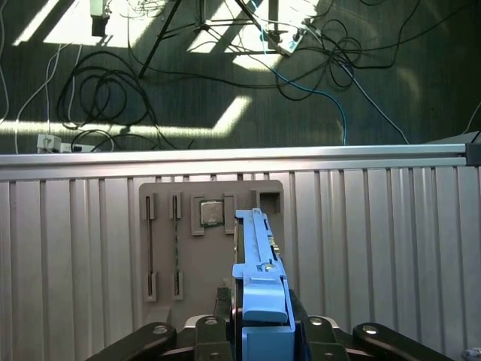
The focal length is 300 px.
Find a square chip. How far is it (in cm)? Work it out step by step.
Position in the image: (212, 213)
Opposite edges: (211, 201), (211, 226)
Apparent size = 226 − 201 = 25 px
Real size ≈ 3.5 cm
Depth = focal length × real size / apparent size = 300 × 3.5 / 25 = 42.0 cm
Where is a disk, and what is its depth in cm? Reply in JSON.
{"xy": [257, 256], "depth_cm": 16.0}
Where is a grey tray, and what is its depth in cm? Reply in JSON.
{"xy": [204, 279], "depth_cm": 42.6}
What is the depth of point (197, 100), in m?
1.280
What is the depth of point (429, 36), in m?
1.412
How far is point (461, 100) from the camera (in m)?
1.430
